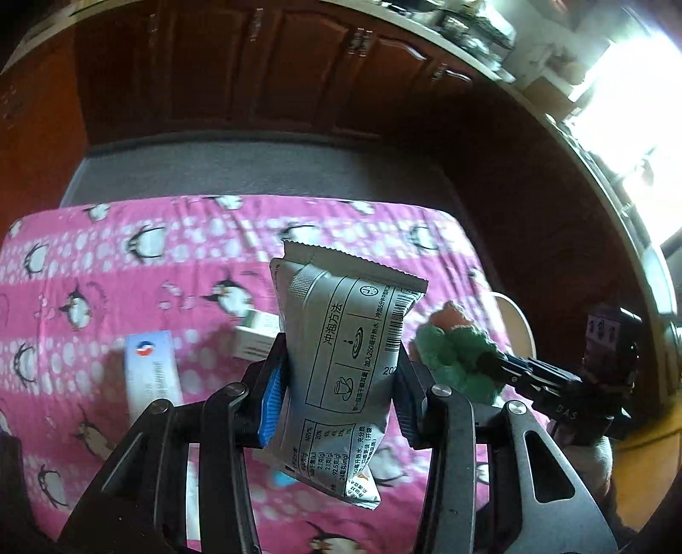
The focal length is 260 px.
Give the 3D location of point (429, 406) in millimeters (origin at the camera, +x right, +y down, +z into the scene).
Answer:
(30, 41, 74)

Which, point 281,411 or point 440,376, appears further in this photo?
point 440,376

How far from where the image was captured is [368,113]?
110.7 cm

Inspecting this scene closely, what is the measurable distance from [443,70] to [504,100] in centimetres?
38.0

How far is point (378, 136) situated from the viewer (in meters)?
1.266

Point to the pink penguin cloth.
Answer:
(107,256)

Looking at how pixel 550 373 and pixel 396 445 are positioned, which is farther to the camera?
pixel 396 445

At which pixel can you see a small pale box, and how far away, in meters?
[256, 341], 0.202 meters

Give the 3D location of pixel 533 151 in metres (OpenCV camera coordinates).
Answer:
(0.934, -0.609, 0.886)

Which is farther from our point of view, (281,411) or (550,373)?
(550,373)

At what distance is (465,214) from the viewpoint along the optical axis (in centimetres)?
137.7

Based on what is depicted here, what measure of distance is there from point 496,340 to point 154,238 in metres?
0.489

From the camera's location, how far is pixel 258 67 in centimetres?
75.4

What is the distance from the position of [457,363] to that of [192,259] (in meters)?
0.280

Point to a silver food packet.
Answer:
(341, 354)

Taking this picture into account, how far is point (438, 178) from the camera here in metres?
1.507

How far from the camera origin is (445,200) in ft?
4.647

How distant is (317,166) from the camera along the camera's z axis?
1.173 m

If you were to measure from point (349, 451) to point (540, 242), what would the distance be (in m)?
1.296

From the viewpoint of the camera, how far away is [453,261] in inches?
15.44
